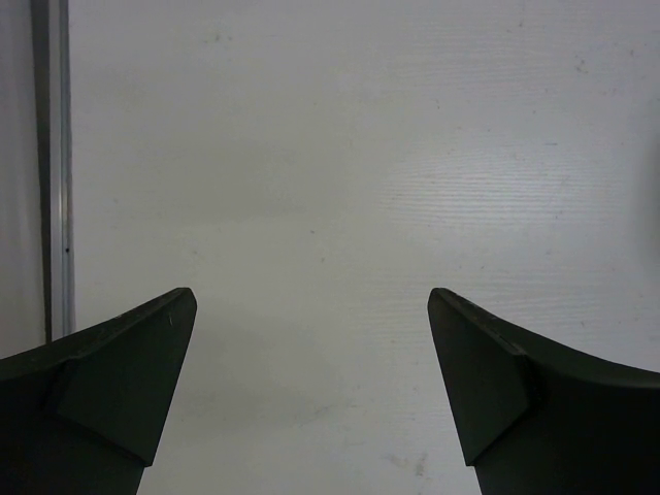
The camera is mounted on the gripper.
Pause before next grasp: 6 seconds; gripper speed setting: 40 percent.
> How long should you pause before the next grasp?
I should pause for 6 seconds before the next grasp.
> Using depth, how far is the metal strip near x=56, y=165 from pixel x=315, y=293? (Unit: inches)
About 10.5 inches.
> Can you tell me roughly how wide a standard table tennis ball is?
A standard table tennis ball is about 40 millimetres across.
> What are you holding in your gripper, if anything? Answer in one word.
Nothing
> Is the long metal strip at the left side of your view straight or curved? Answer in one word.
Straight
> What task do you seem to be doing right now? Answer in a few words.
None clear; facing a bare surface
